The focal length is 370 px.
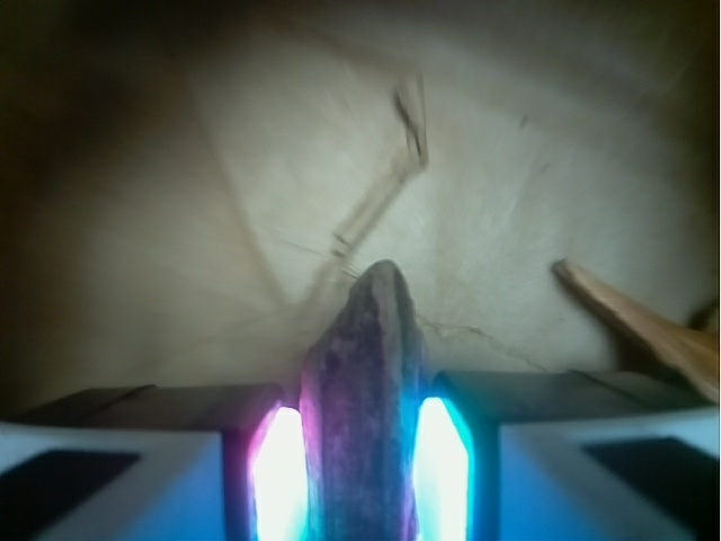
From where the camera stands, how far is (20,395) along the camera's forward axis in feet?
0.350

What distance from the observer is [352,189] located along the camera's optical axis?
4.03 inches

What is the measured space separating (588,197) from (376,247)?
0.061 meters

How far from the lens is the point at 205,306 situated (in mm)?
107

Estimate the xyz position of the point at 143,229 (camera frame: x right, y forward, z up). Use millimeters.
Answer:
(-58, 106, 14)

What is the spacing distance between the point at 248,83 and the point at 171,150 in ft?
0.094

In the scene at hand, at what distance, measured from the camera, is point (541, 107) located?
97mm

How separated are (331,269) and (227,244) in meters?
0.031

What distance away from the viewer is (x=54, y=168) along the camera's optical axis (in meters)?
0.106

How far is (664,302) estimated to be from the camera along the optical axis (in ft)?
0.328

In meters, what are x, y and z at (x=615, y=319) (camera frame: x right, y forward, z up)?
(0.079, 0.102, -0.012)

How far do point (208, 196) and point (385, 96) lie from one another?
0.184ft

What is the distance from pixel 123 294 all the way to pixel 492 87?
4.69 inches

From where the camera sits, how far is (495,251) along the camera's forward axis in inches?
4.04

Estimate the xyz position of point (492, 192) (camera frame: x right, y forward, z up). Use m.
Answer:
(0.041, 0.101, 0.023)

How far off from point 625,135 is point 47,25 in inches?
6.86

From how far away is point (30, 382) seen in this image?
0.349ft

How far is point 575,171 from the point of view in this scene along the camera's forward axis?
0.325 feet
